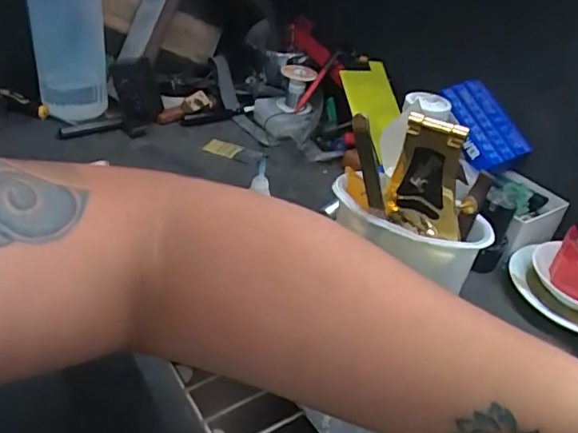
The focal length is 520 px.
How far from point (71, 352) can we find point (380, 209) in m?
0.278

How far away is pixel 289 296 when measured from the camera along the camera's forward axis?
25.8 centimetres

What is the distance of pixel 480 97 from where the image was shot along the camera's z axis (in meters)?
0.620

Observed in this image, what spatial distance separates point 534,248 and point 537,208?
0.220 feet

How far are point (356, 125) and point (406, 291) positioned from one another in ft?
0.612

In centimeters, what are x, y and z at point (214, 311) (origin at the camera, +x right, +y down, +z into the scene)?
(-3.8, 4.8, 26.3)

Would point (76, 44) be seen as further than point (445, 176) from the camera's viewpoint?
Yes

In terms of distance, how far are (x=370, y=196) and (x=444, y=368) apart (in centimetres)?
23.0

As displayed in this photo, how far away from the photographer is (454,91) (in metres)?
0.618

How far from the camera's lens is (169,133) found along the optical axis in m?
0.768

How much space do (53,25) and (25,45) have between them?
0.054 meters

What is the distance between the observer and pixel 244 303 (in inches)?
10.31

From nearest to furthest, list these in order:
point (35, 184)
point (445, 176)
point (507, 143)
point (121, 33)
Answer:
point (35, 184) < point (445, 176) < point (507, 143) < point (121, 33)

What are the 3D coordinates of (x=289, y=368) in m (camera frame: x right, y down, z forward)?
(0.000, 0.078, 0.267)

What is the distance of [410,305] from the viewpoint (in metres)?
0.241

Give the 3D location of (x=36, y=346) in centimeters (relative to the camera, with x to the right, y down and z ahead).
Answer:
(-11.6, 6.0, 23.7)

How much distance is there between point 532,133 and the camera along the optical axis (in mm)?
646

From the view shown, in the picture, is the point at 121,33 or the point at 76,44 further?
the point at 121,33

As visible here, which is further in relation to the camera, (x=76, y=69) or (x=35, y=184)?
(x=76, y=69)

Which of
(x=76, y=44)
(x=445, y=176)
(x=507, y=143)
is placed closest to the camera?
(x=445, y=176)

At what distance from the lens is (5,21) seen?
713 mm

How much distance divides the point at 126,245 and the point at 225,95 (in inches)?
25.12

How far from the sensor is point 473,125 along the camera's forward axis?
2.005ft
